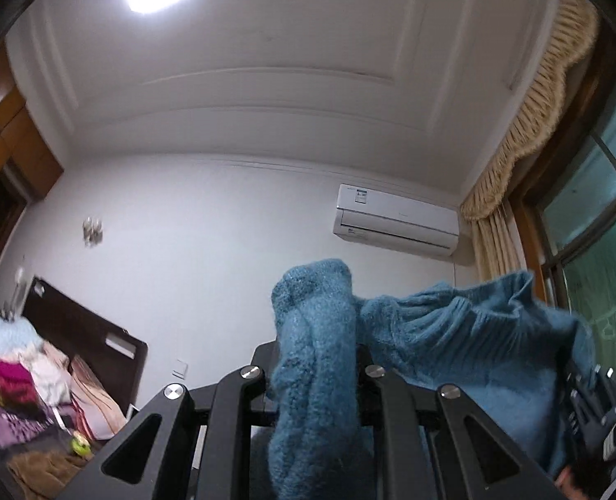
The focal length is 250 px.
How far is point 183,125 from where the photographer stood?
1.778 metres

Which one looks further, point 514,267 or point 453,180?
point 453,180

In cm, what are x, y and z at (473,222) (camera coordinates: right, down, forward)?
(116.6, -20.3, 151.9)

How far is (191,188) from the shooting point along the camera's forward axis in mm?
1859

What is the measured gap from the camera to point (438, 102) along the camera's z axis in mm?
1179

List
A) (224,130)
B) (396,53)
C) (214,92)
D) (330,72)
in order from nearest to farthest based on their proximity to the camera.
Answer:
(396,53) < (330,72) < (214,92) < (224,130)

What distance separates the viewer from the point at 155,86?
4.719ft

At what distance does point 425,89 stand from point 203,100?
151.1 cm

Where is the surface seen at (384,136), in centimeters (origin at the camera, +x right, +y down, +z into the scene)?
(50.7, -75.8, 152.2)

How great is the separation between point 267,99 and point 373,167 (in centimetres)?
90.5

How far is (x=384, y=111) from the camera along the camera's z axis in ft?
4.489

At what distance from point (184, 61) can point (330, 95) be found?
105.3 centimetres

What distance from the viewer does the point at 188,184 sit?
6.198 ft

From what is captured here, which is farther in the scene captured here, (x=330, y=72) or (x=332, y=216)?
(x=332, y=216)

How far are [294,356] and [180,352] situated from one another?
140.5 centimetres

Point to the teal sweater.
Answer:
[459, 334]

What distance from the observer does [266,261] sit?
59.14 inches

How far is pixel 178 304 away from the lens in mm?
1338

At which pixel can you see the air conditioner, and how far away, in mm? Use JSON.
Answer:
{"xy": [396, 220], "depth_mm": 1401}
